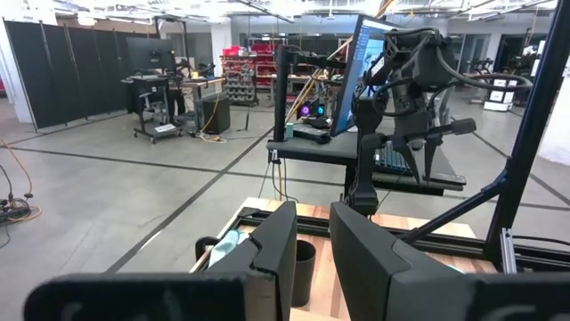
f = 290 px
[request] I'd like the distance from the camera to the surface at column 85, row 103. Spell it out.
[reply] Four hundred fifty-six centimetres.
[request] How far is the surface at column 111, row 17 from where the picture was taken? Spell it out.
[reply] Four hundred seventy-eight centimetres.
[request] How much distance separates the camera from the surface at column 376, row 245? Spell it out.
[reply] Seven centimetres.
[request] From this vantage point, how far off is the surface at column 44, row 211? Spell it out.
[reply] Two hundred thirty-two centimetres.
[request] Quick one: depth of the surface at column 253, row 296? Spell it out.
[reply] Four centimetres.
[request] Please tell me whether the surface at column 141, row 104 or the surface at column 365, row 306 is farther from the camera.
[reply] The surface at column 141, row 104.
